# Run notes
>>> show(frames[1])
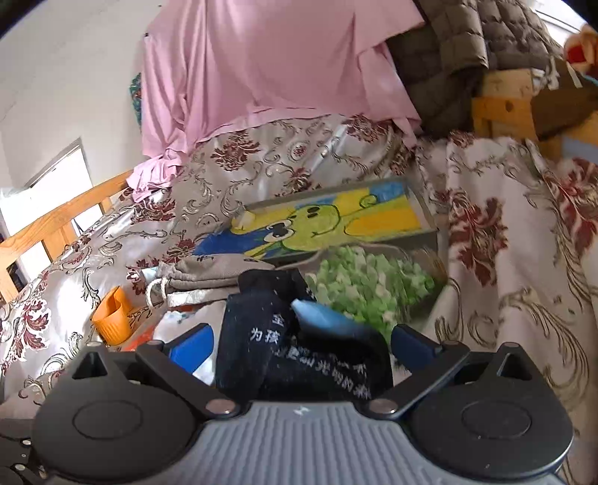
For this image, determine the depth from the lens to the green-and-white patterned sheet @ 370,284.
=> 0.234 m
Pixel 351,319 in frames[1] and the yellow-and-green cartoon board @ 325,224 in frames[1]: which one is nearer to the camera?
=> Pixel 351,319 in frames[1]
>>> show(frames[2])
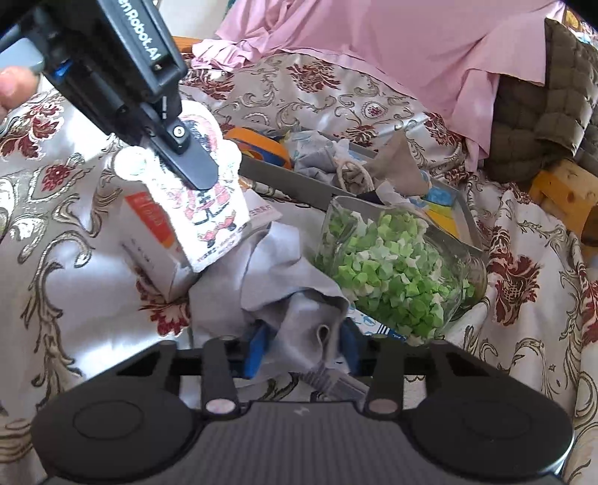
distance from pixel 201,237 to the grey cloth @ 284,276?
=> 0.051 m
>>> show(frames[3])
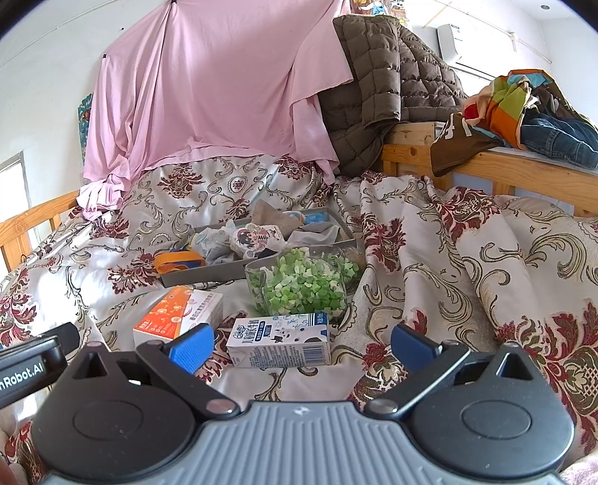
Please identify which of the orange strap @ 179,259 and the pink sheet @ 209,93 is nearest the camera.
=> The orange strap
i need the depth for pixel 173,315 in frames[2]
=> 0.162 m
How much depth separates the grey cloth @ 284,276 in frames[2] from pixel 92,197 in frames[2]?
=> 0.070 m
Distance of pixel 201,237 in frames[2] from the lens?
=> 0.145 m
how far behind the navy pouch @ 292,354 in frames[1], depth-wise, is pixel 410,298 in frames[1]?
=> 0.073 m
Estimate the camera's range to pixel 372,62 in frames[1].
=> 0.620 m
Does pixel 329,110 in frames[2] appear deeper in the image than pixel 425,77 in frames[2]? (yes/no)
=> No
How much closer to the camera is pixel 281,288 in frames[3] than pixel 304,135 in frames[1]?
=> 0.337 m
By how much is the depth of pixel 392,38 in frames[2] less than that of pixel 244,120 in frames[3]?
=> 0.326 m
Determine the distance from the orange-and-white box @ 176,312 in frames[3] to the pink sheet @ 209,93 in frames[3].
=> 1.050 m
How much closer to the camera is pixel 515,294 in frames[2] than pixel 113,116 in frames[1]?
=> 0.797 m
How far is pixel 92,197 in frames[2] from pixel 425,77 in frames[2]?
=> 1.044 m
